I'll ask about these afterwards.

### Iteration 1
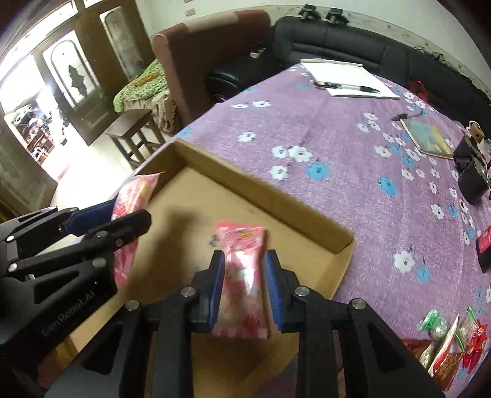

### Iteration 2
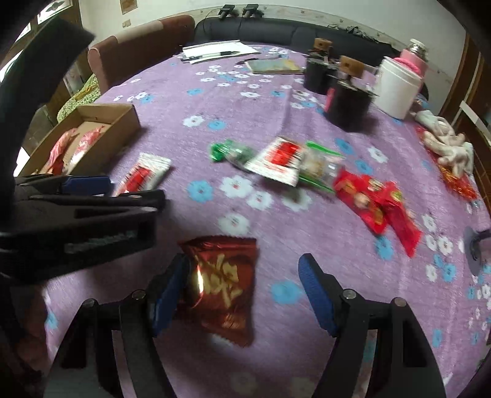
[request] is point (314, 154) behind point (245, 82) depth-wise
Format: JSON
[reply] {"result": false}
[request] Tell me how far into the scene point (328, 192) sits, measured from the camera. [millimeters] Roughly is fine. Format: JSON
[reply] {"result_mm": 156}
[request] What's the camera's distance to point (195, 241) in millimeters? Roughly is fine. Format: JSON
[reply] {"result_mm": 125}
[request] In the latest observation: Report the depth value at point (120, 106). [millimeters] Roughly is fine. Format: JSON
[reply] {"result_mm": 184}
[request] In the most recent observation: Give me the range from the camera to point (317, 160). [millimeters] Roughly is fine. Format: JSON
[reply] {"result_mm": 153}
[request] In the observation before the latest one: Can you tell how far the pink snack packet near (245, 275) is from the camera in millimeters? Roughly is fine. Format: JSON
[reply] {"result_mm": 130}
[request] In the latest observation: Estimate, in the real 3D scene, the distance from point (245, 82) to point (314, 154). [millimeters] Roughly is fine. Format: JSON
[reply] {"result_mm": 210}
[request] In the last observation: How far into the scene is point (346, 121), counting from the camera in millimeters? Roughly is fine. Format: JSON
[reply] {"result_mm": 189}
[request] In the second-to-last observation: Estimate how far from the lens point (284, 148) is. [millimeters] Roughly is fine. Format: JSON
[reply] {"result_mm": 211}
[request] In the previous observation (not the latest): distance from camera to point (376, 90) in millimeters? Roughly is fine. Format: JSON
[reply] {"result_mm": 273}
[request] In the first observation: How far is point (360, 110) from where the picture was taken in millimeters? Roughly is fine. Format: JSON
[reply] {"result_mm": 247}
